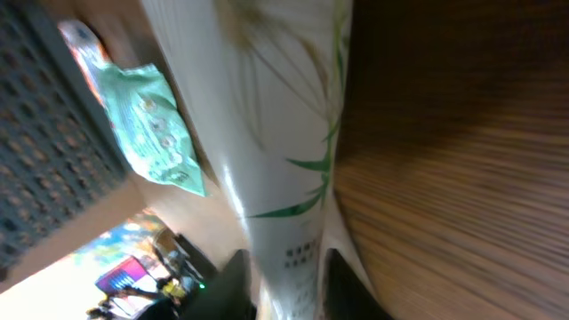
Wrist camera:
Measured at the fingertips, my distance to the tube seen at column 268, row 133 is 4.7 cm.
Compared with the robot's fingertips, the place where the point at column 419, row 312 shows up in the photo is lower.
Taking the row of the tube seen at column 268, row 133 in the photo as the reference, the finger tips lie below it.
